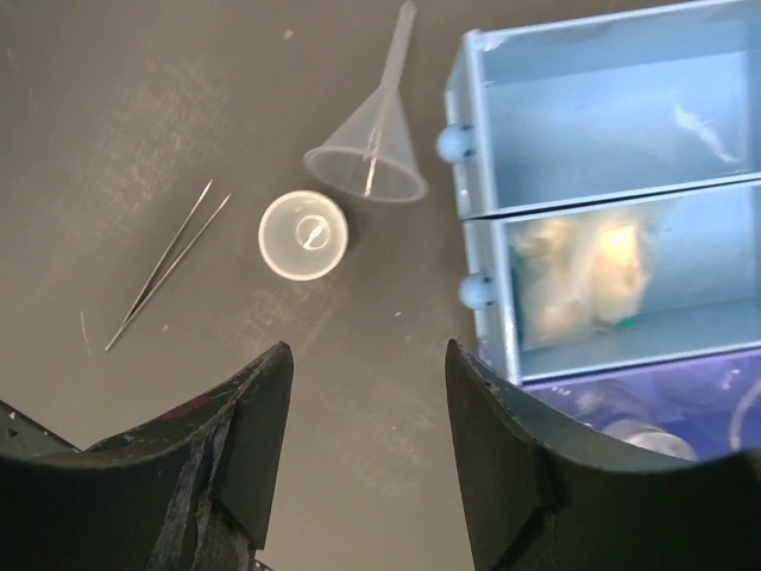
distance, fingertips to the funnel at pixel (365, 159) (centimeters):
14.8
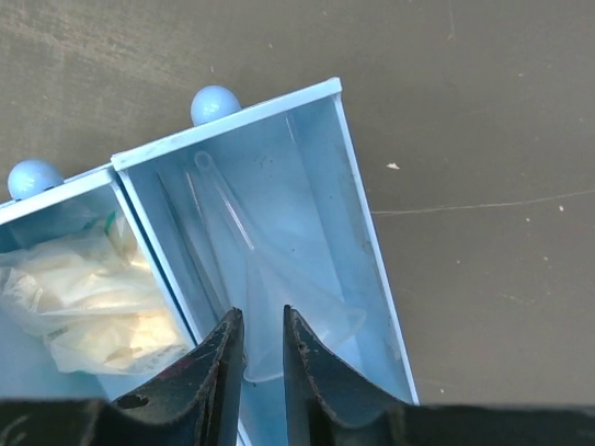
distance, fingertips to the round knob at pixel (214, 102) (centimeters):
8.2
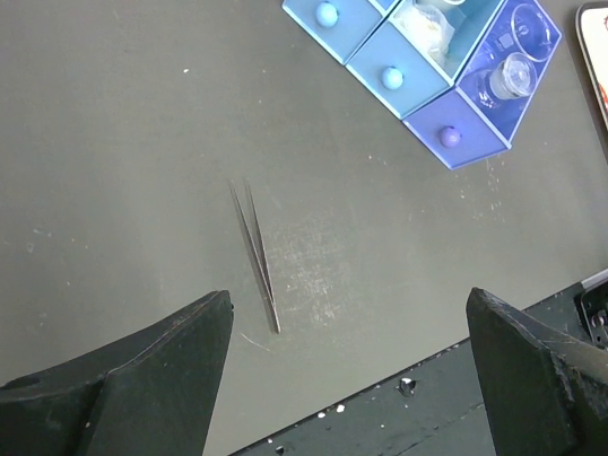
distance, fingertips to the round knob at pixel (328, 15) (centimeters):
28.7
